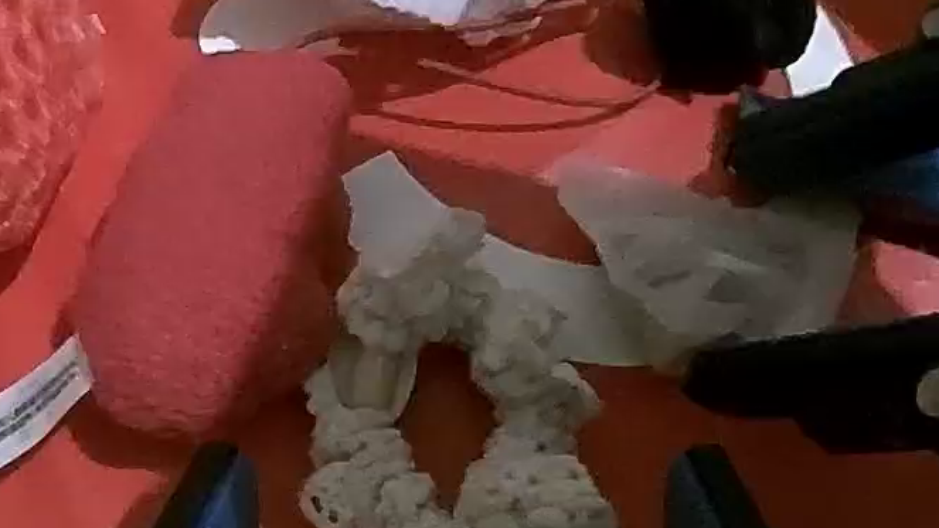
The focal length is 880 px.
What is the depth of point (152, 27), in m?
0.187
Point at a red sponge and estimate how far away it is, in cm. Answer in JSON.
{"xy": [210, 259], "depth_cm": 12.9}
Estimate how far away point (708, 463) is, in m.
0.105
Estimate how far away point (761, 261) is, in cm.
16.2
